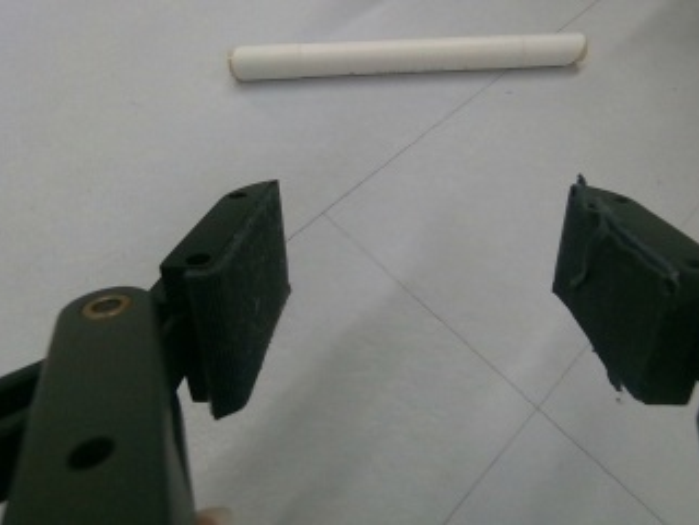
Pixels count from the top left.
Looking at the white stick near [409, 55] and the spot at [475, 432], what sits nearer the lens is the spot at [475, 432].
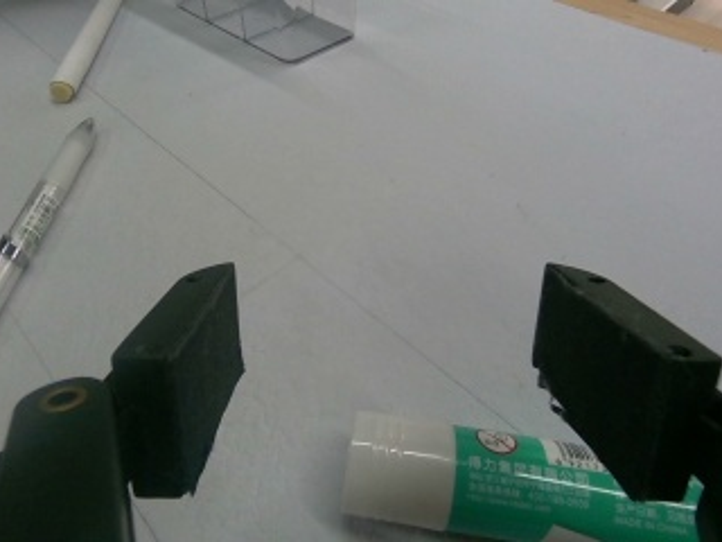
Looking at the glue stick near [454, 468] and the spot at [163, 66], what sits nearer the lens is the glue stick near [454, 468].
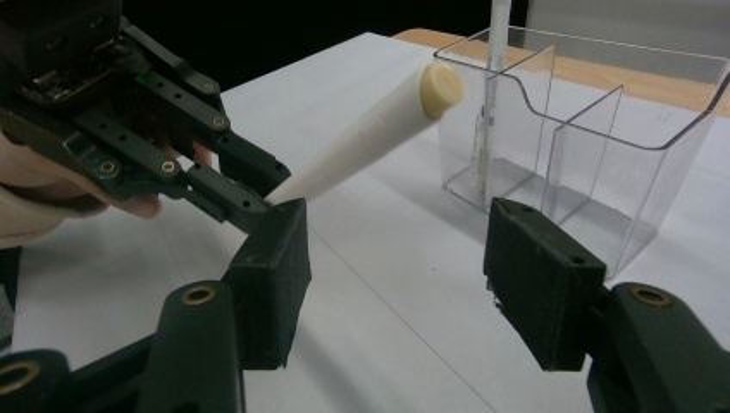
Looking at the spot at [384, 159] and the thin pen near [494, 52], what sits nearer the lens is the thin pen near [494, 52].
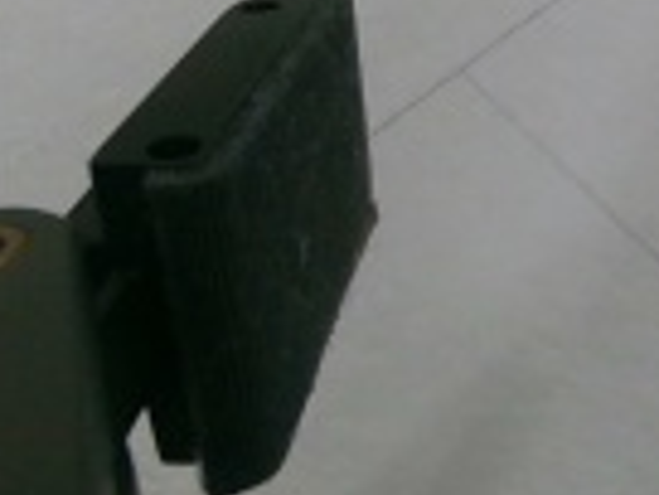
Looking at the spot at [12, 405] and the spot at [157, 46], what sits nearer the lens is the spot at [12, 405].
